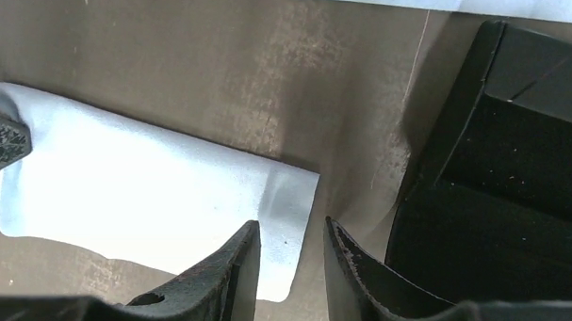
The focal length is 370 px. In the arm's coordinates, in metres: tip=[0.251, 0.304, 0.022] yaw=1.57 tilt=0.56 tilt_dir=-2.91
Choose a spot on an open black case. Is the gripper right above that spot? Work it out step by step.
Open black case: pixel (509, 175)
Going straight down, the gripper lands at: (295, 219)
Offset right in the image ≈ 0.081 m
Offset up in the image ≈ 0.025 m
Image right, in the arm's axes = (cos(yaw), sin(yaw)) = (cos(1.57), sin(1.57)) = (0.001, 1.000)
Image up, in the arm's axes = (-sin(yaw), cos(yaw)) = (-1.000, 0.001)
Move = offset right × image right + offset up × image up = 0.081 × (0.001, 1.000) + 0.025 × (-1.000, 0.001) = (-0.025, 0.081) m
Goal = tip + move = (0.251, 0.304) + (-0.025, 0.081) = (0.226, 0.385) m
Length of the move = √((-0.025)² + 0.081²) = 0.085 m
Lined up (within 0.02 m)? 0.085 ≥ 0.02, so no
